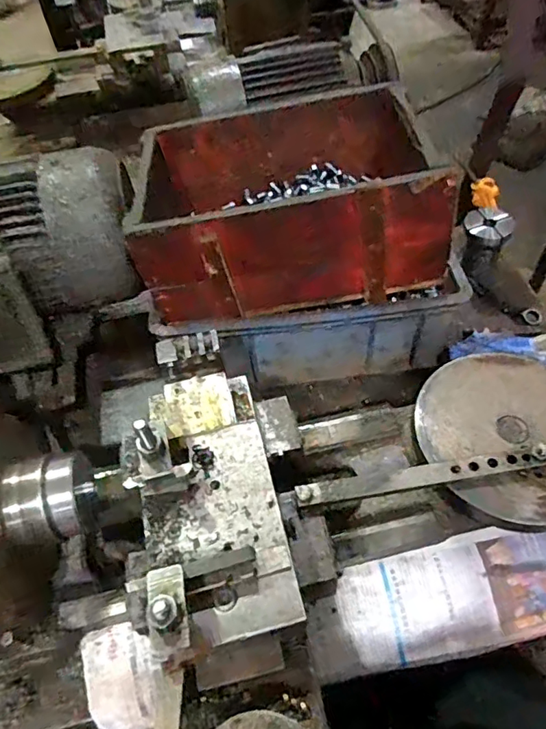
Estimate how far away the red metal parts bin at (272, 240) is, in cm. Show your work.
Opposite edges: (123, 232), (460, 180)
Actual span ~ 43.1 cm
Span in the image = sqrt((460 - 123)**2 + (232 - 180)**2) = 341 px
Focal length ~ 520 px
Depth = focal length * actual span / span in the image = 520 * 43.1 / 341 = 65.7 cm
